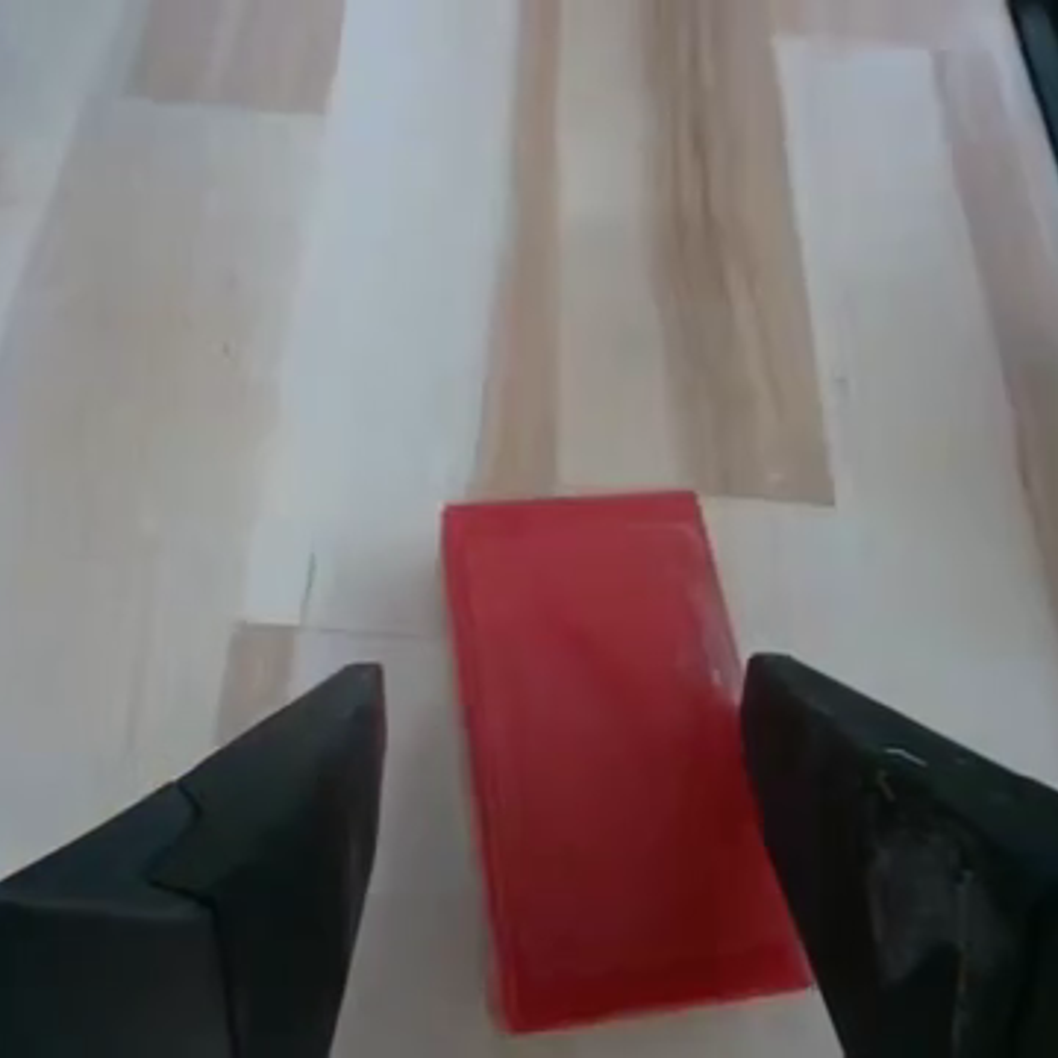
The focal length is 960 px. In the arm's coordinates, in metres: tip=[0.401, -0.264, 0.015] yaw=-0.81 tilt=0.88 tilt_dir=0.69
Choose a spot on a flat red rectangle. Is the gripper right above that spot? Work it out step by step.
Flat red rectangle: pixel (615, 747)
Where the gripper would land: (571, 714)
Error right in the image ~ 0.005 m
Error up in the image ~ -0.003 m
Image right, in the arm's axes = (cos(yaw), sin(yaw)) = (cos(-0.81), sin(-0.81)) = (0.689, -0.724)
Image up, in the arm's axes = (-sin(yaw), cos(yaw)) = (0.724, 0.689)
Move = error right * image right + error up * image up = 0.005 * (0.689, -0.724) + (-0.003) * (0.724, 0.689) = (0.001, -0.006) m
Target = tip + move = (0.401, -0.264) + (0.001, -0.006) = (0.402, -0.270) m
Length of the move = sqrt(0.001**2 + (-0.006)**2) = 0.006 m
Lined up (within 0.02 m)? 0.006 < 0.02, so yes
